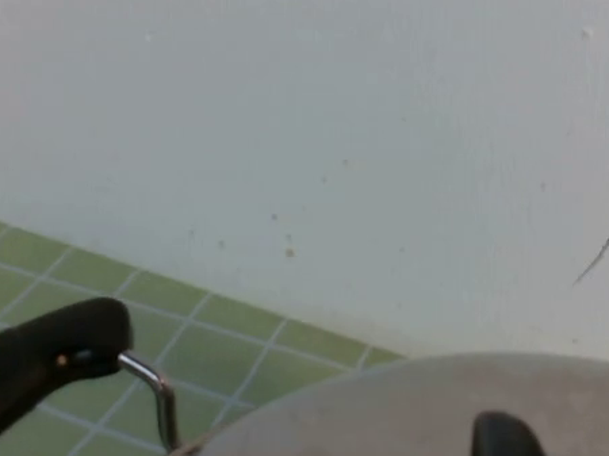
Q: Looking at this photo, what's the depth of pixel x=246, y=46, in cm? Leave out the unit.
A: 37.9
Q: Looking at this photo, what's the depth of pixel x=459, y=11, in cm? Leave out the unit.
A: 32.4
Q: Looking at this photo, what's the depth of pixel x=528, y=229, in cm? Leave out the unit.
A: 36.4
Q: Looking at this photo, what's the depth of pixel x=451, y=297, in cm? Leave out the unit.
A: 40.6
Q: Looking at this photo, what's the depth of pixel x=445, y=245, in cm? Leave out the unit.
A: 38.9
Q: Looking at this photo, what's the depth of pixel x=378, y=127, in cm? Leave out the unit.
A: 37.0
